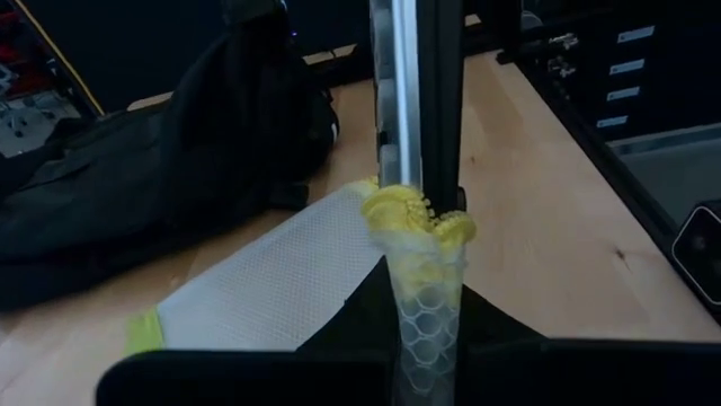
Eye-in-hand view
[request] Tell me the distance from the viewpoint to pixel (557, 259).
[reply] 26.9 centimetres
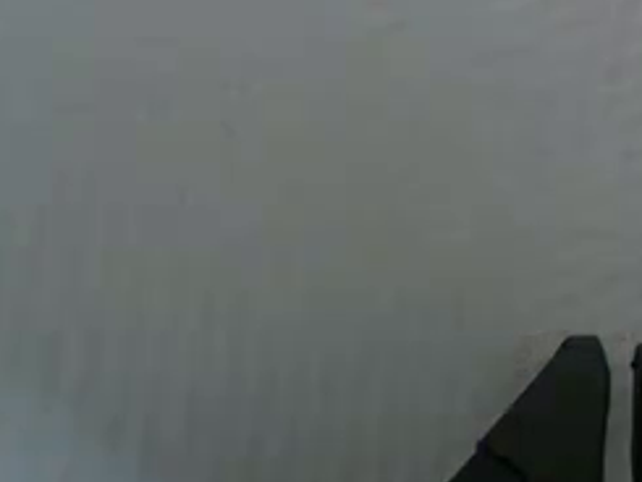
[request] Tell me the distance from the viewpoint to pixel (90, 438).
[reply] 10.9 centimetres
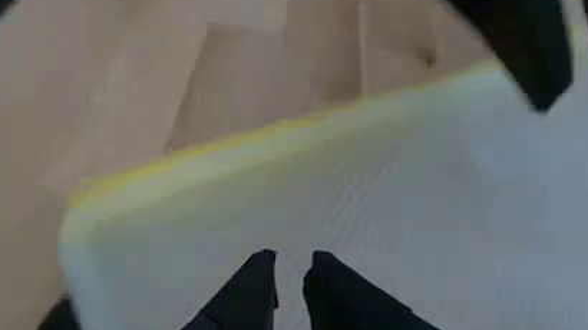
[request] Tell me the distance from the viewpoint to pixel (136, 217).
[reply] 17.3 centimetres
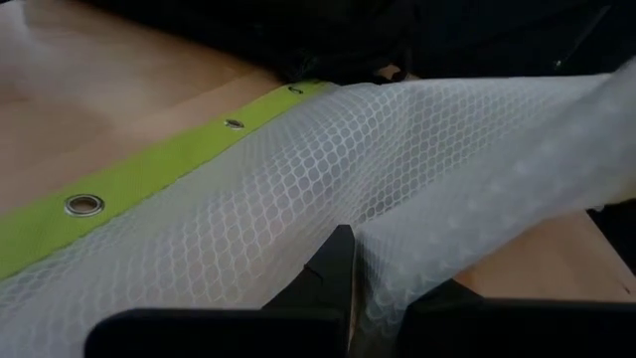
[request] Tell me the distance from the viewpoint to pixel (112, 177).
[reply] 14.4 centimetres
